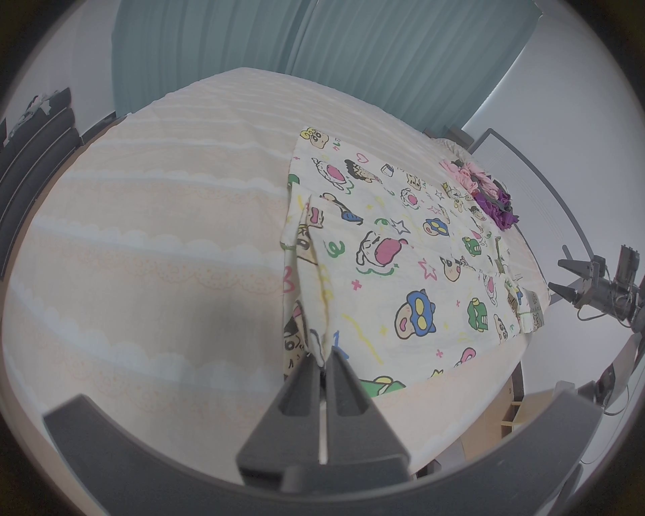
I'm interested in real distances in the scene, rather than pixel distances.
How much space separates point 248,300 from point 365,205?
0.515ft

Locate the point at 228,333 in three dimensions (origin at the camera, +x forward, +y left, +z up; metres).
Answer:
(0.087, 0.053, -0.043)

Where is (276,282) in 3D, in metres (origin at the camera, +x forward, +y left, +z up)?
(0.114, 0.030, -0.016)

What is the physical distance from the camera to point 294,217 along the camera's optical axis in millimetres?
142

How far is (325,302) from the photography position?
101 millimetres

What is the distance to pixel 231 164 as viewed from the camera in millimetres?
162

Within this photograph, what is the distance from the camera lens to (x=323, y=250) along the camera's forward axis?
12.1 cm

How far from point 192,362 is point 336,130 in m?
0.43

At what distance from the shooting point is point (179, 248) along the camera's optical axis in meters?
0.10

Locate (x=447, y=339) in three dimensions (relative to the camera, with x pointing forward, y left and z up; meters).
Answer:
(0.126, -0.112, -0.072)

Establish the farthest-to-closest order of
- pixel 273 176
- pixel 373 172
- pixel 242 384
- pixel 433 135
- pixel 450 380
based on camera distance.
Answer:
pixel 433 135 > pixel 373 172 > pixel 273 176 > pixel 450 380 > pixel 242 384

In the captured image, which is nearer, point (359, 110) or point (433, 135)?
point (359, 110)

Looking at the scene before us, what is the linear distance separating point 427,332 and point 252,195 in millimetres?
192

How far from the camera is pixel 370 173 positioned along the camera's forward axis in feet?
0.82

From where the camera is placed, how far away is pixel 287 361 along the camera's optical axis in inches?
3.55

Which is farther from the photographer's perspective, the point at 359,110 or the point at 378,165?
the point at 359,110

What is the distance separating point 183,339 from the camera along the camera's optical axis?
0.247ft

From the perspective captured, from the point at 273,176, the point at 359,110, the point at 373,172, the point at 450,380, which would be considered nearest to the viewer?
the point at 450,380

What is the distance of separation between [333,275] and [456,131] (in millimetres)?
2209

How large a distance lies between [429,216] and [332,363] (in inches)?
10.68

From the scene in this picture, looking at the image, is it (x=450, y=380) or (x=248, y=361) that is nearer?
(x=248, y=361)

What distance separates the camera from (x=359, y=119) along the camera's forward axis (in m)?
0.47

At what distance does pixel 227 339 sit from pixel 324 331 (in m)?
0.05
